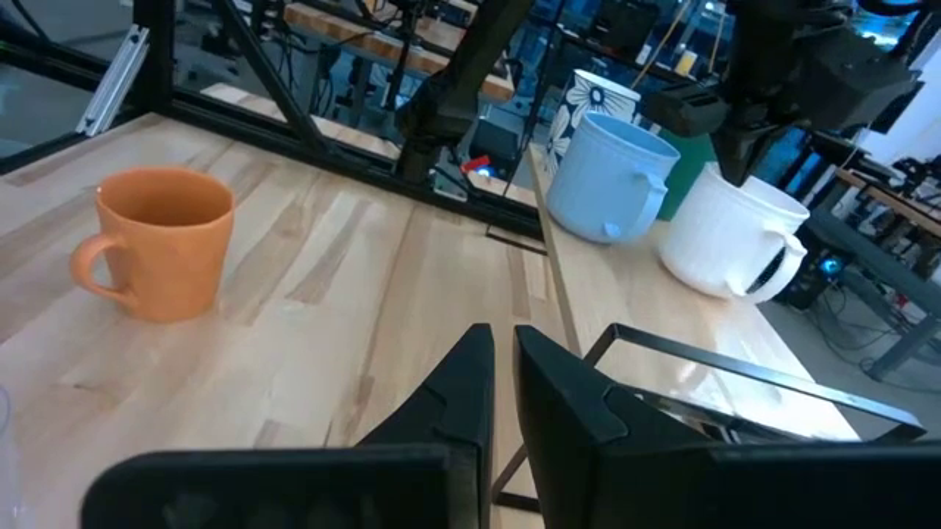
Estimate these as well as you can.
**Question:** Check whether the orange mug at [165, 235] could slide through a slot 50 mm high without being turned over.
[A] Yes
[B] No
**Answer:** B

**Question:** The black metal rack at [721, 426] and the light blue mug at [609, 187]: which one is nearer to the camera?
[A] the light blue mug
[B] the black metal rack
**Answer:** B

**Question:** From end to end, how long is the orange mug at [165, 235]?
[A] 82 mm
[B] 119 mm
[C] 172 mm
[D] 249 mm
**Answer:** B

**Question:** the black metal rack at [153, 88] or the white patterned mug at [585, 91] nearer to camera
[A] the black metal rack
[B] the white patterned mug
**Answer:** B

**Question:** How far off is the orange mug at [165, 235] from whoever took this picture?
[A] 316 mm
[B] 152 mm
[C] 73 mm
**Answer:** A

